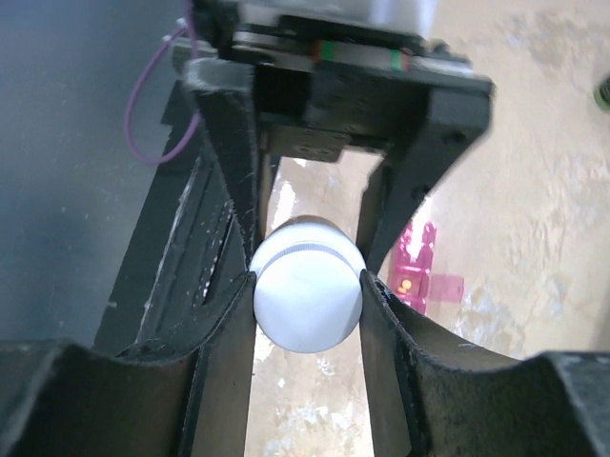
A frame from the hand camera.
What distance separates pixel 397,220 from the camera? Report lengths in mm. Estimated at 167 mm.
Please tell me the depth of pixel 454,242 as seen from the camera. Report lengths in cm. The depth is 43.5 cm.
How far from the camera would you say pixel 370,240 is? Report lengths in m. About 0.182 m.
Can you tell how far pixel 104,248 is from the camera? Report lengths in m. Close to 0.454 m.
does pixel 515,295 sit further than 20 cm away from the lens yes
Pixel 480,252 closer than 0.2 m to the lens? no
